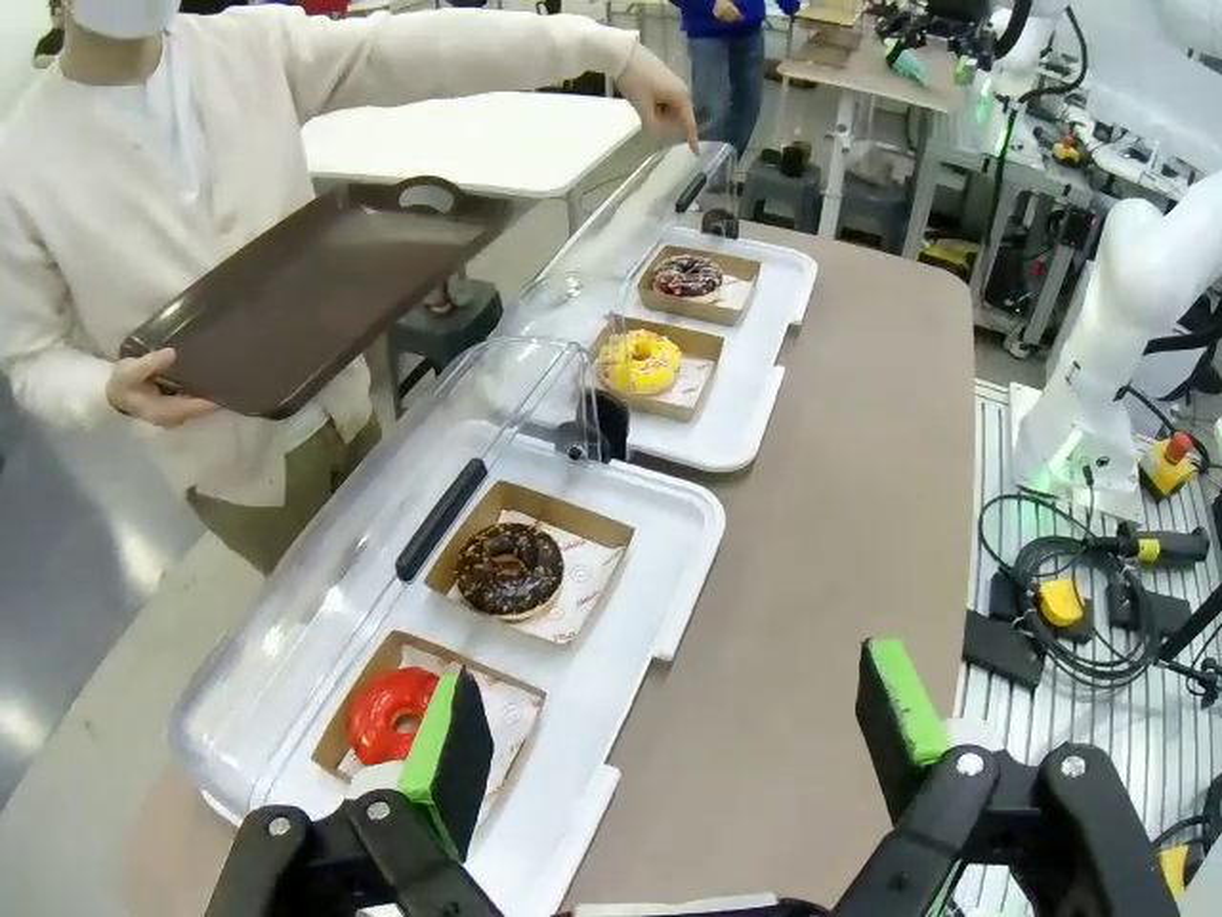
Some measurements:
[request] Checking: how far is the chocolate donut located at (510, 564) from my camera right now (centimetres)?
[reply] 58.2cm
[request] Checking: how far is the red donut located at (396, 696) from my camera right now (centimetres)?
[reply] 48.9cm
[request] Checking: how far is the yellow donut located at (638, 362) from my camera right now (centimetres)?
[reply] 78.1cm
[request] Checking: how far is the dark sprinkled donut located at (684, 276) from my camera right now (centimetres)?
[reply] 87.0cm
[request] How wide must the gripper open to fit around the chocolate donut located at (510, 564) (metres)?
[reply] 0.090m
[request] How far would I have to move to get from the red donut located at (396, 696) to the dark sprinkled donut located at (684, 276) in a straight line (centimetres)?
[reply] 62.5cm
